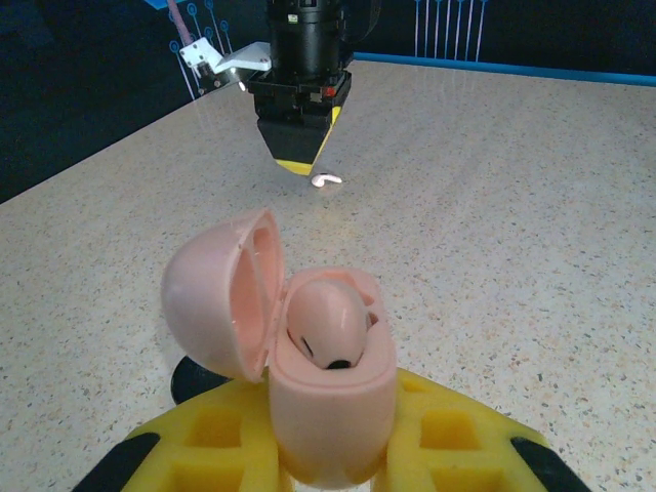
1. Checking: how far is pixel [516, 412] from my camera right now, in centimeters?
Around 23.0 cm.
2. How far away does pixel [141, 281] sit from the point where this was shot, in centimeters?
It's roughly 35.5 cm from the lens.
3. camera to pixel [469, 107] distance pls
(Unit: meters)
About 0.525 m.
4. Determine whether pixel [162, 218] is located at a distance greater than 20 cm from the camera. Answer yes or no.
Yes.
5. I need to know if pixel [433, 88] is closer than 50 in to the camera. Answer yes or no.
Yes.
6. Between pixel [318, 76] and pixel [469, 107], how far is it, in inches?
They're about 11.4 in apart.
